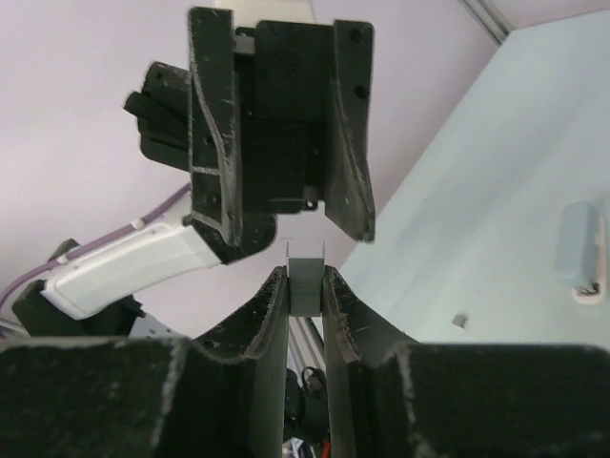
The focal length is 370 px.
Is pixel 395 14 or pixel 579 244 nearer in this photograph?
pixel 579 244

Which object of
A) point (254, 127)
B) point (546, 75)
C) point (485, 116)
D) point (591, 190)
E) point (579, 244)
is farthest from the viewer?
point (485, 116)

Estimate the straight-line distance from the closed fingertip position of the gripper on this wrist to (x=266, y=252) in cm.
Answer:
66.5

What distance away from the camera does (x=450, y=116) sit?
76.2cm

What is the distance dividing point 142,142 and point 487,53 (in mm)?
755

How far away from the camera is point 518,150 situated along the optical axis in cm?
56.1

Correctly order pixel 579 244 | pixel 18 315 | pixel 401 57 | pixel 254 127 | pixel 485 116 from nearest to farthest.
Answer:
1. pixel 254 127
2. pixel 18 315
3. pixel 579 244
4. pixel 485 116
5. pixel 401 57

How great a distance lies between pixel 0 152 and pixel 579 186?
86.6 centimetres

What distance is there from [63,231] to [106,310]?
0.363m

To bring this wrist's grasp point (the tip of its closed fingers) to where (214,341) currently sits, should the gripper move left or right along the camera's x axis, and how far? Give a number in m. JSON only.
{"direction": "left", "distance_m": 0.018}

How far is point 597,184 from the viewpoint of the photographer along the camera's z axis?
43.5 centimetres

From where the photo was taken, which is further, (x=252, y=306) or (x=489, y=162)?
(x=489, y=162)

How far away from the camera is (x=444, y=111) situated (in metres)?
0.784

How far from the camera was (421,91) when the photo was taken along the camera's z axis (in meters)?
0.760

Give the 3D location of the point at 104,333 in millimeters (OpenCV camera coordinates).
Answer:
(-224, 112, 404)

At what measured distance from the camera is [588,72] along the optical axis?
1.743ft

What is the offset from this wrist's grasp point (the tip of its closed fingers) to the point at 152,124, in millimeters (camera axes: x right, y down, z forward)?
(-116, -96, 125)

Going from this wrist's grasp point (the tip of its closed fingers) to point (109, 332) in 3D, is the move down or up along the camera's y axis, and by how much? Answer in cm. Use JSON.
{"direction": "down", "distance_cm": 9.5}

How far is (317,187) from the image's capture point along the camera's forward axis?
8.74 inches

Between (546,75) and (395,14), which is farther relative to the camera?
(395,14)

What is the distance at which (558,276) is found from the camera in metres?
0.406

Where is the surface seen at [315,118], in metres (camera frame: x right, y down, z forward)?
(0.003, -0.063, 0.208)

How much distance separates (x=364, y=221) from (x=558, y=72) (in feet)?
2.003

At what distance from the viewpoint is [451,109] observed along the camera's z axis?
78.8 cm

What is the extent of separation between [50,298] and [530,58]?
798mm

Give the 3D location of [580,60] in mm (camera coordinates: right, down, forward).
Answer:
(409, -257, 555)

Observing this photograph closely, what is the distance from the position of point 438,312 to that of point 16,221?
0.726 metres
